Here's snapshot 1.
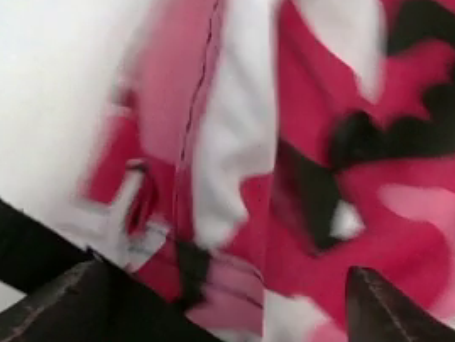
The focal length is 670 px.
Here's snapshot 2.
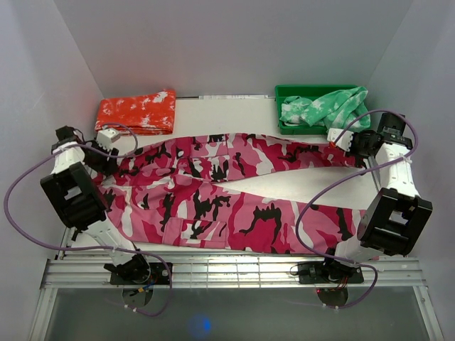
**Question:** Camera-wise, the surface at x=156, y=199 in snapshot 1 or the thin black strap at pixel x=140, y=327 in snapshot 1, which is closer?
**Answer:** thin black strap at pixel x=140, y=327 in snapshot 1

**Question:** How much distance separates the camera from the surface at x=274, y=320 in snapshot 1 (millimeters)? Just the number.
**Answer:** 201

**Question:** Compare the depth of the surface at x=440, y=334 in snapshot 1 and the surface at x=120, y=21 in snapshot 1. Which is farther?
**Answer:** surface at x=120, y=21 in snapshot 1

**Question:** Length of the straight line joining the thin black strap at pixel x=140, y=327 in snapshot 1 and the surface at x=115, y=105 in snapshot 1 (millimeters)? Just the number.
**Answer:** 79

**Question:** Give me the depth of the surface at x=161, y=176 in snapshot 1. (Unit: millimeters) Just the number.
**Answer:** 198

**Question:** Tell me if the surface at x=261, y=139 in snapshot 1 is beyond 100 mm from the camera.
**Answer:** yes

